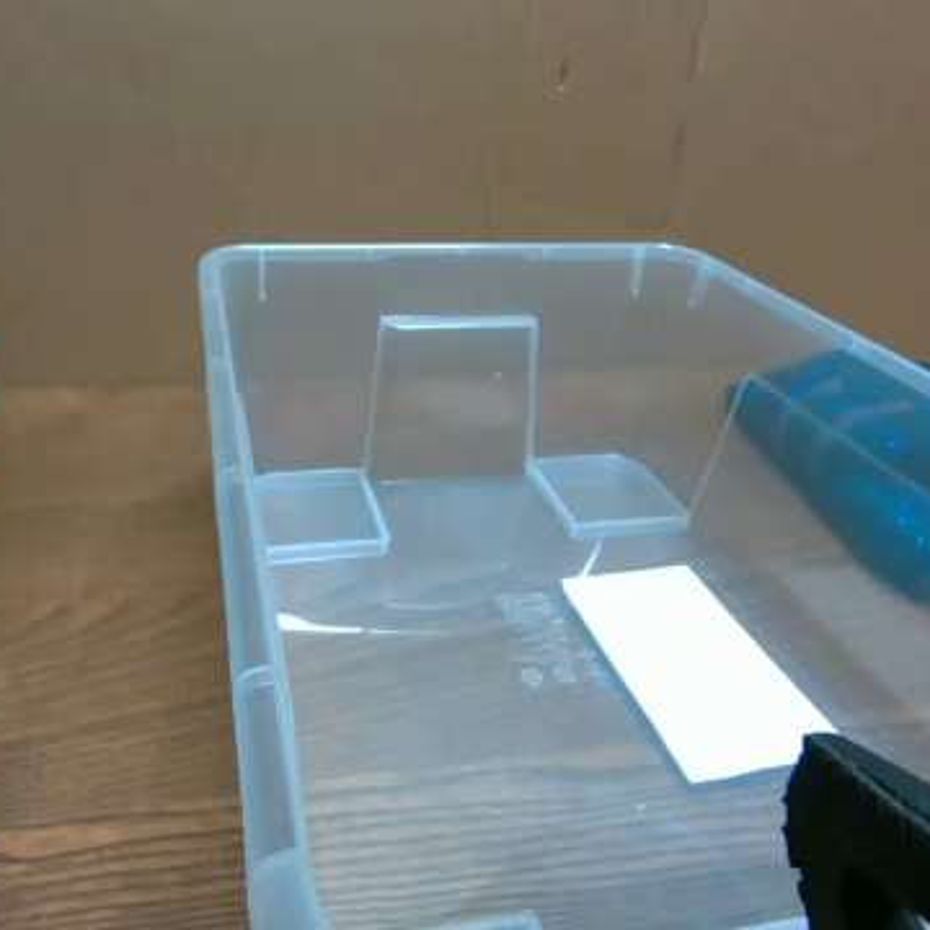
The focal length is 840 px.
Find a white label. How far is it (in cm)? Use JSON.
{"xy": [729, 714], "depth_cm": 34.0}
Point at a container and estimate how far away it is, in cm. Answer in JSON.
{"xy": [523, 417], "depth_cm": 48.7}
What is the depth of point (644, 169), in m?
0.613
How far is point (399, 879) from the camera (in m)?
0.270
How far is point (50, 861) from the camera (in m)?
0.270
